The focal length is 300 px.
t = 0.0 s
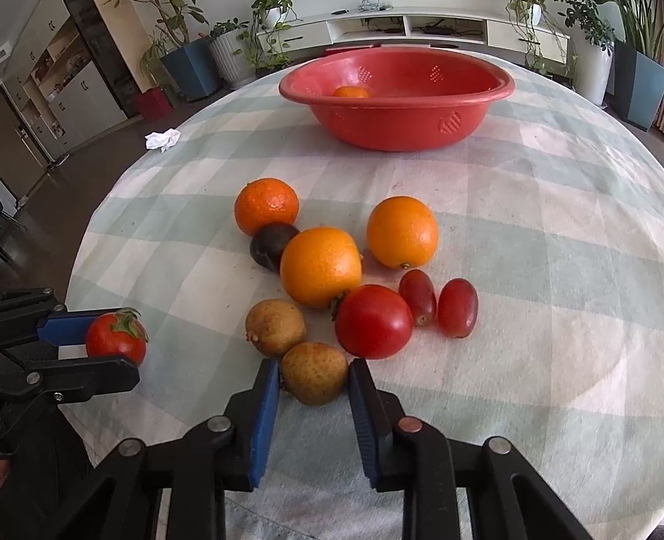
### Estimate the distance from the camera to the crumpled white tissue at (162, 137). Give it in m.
0.323 m

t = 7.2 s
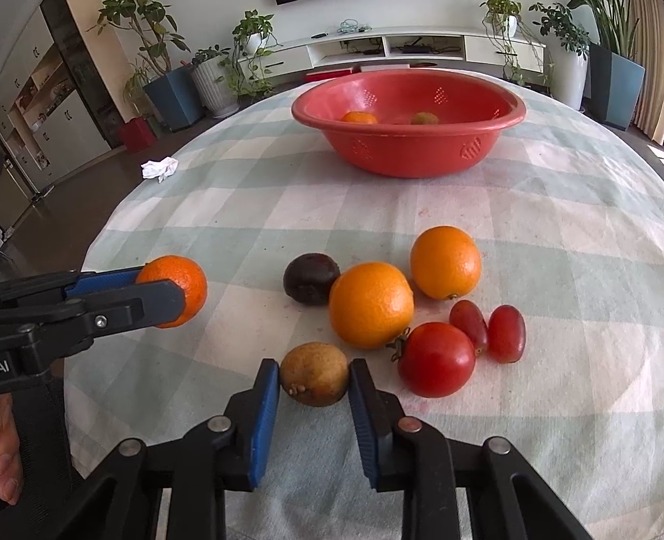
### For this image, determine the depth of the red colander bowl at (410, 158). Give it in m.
0.190 m

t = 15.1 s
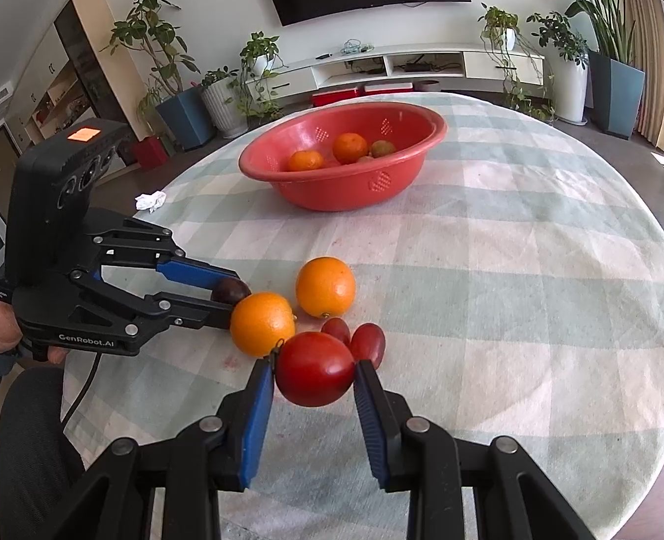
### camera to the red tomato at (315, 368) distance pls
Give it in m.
0.108 m

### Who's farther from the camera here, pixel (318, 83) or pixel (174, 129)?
Pixel (174, 129)

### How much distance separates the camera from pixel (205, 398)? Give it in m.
0.165 m

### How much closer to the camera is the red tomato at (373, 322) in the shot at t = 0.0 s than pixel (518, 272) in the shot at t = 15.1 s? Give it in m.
0.061 m

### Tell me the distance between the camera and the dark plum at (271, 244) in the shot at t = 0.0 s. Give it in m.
0.159 m

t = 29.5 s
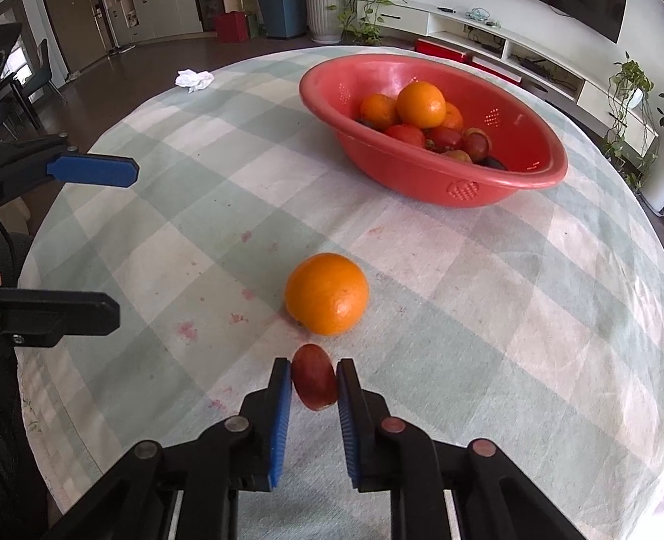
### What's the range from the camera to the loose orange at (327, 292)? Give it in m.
0.124 m

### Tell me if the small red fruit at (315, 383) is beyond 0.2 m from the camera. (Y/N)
N

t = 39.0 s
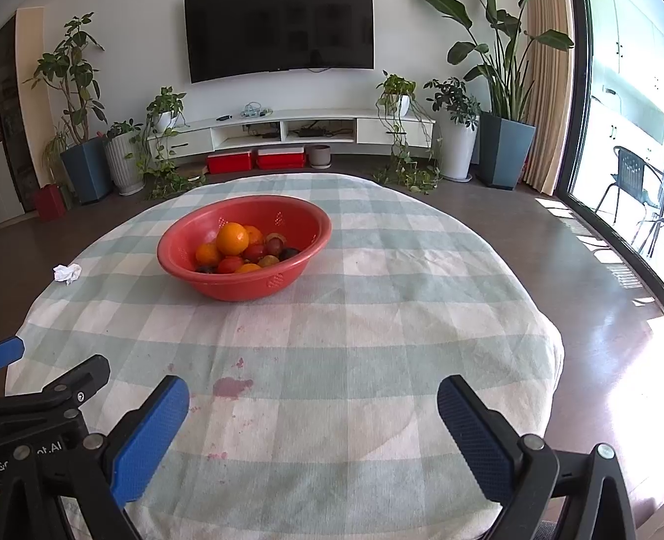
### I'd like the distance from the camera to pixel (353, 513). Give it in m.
0.145 m

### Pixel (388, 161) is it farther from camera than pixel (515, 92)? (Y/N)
Y

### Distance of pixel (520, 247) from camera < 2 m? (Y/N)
Y

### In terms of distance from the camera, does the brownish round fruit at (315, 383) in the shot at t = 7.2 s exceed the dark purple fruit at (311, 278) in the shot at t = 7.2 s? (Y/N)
N

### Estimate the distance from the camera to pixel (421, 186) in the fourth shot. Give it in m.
0.165 m

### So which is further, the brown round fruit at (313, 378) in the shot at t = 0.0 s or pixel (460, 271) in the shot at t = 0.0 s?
Pixel (460, 271) in the shot at t = 0.0 s

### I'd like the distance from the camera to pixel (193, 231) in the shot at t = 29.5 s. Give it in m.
0.180 m

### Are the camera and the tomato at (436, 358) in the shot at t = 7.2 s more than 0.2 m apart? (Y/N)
N

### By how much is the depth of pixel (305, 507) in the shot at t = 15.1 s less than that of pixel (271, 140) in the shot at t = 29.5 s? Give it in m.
0.127 m

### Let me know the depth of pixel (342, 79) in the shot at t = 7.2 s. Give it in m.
0.275 m

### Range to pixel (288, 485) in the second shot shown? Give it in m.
0.101 m

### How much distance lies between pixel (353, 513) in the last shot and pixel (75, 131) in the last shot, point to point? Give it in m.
2.958 m

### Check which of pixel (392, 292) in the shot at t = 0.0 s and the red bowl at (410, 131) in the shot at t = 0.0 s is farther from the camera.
The red bowl at (410, 131) in the shot at t = 0.0 s

